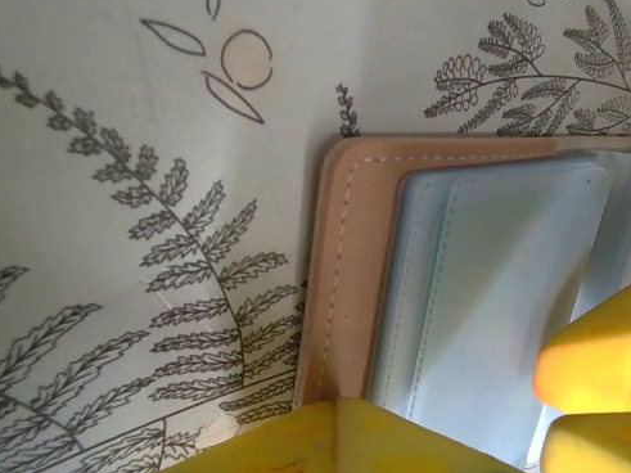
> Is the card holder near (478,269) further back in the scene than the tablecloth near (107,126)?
yes
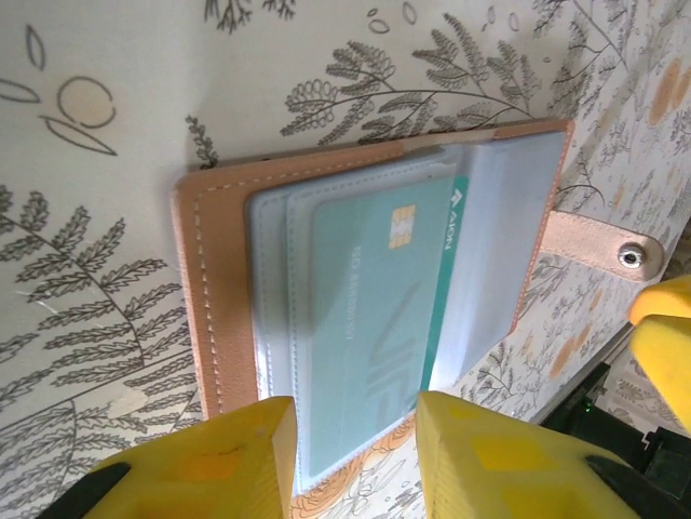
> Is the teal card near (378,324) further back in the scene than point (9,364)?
yes
